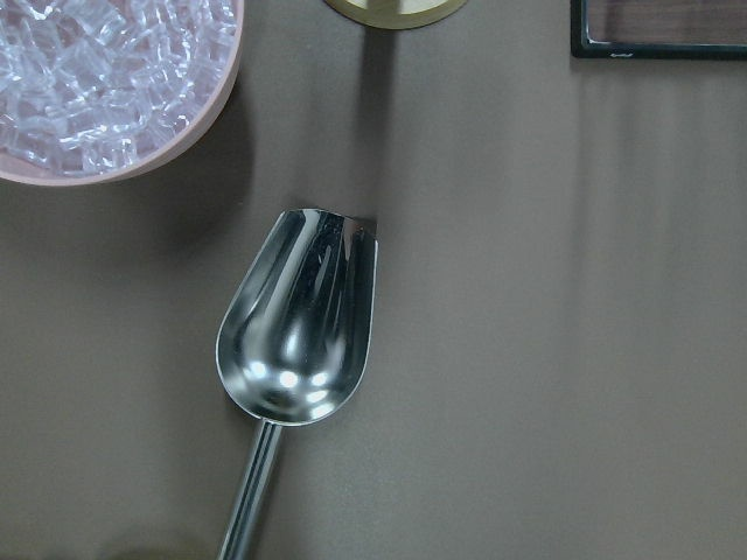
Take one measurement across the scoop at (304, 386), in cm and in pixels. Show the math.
Real size ≈ 8.4 cm
Opposite edges: (221, 380), (353, 391)
Size in the image = sqrt((353 - 221)^2 + (391 - 380)^2) = 132 px
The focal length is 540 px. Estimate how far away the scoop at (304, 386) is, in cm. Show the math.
Depth = focal length * real size / size in the image = 540 * 8.4 / 132 = 34.4 cm
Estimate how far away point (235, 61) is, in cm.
28.5
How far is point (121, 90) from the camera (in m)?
0.312
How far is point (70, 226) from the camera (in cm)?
36.6
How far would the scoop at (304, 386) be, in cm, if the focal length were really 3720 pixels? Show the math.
Depth = focal length * real size / size in the image = 3720 * 8.4 / 132 = 236.7 cm
